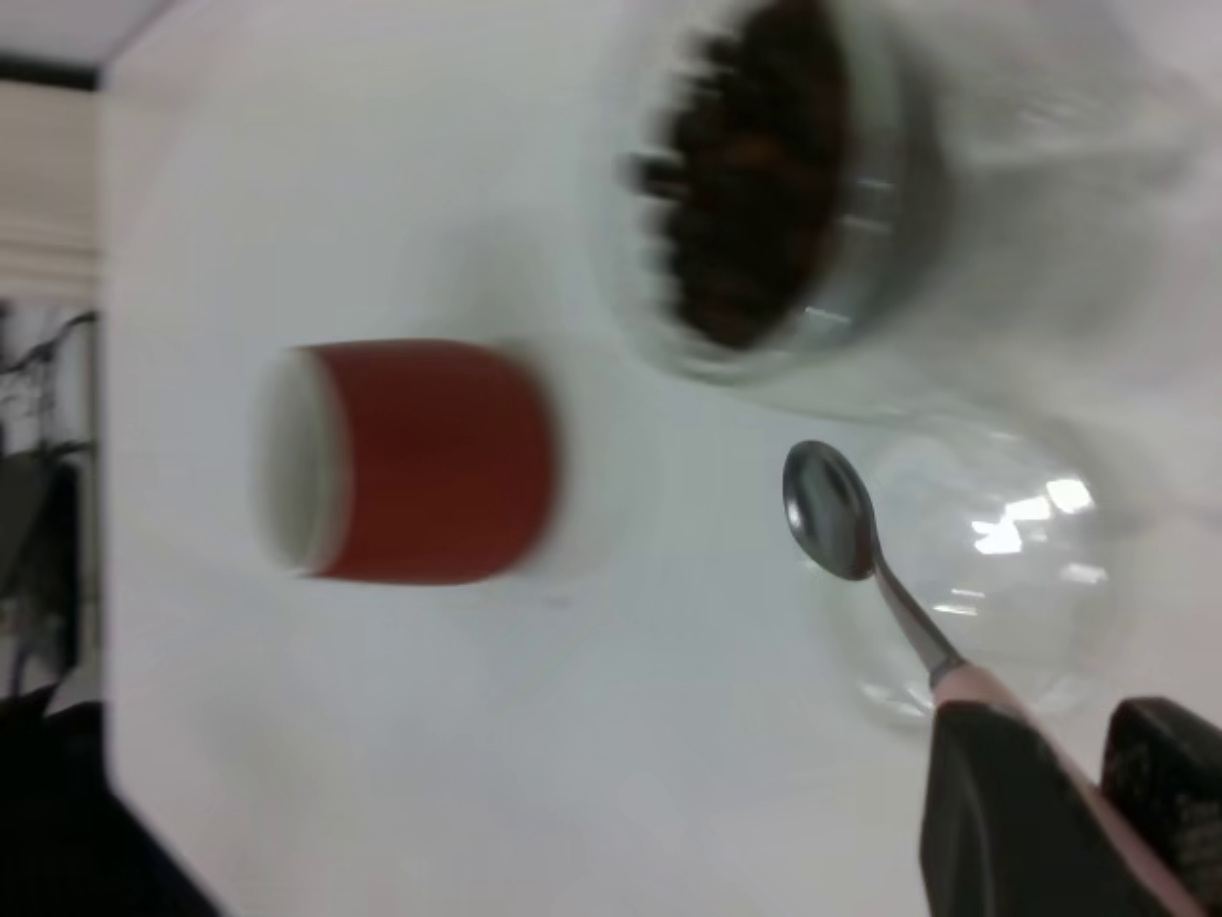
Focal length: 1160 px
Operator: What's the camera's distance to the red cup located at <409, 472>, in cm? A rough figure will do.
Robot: 39
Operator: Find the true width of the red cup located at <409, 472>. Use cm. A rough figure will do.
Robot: 11
